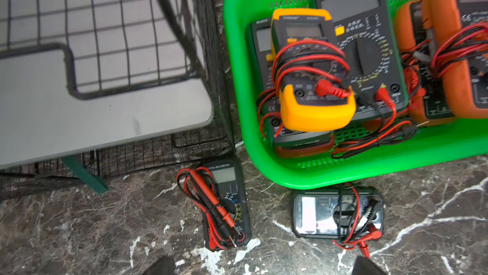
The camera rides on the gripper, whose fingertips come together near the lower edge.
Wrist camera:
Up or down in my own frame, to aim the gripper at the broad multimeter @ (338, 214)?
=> Down.
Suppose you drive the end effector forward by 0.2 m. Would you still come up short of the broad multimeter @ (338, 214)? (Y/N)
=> N.
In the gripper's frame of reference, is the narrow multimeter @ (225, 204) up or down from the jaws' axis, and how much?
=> Down: 0.084 m.
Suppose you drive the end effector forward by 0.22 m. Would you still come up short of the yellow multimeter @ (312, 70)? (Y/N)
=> N.
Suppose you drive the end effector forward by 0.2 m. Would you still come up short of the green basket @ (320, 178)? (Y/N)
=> N.
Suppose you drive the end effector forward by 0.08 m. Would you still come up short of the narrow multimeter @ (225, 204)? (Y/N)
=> Y.
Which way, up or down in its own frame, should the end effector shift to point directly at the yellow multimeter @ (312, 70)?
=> Up.
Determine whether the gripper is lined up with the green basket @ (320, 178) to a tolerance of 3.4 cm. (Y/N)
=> N.
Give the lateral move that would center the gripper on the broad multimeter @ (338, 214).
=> Right: 0.100 m.
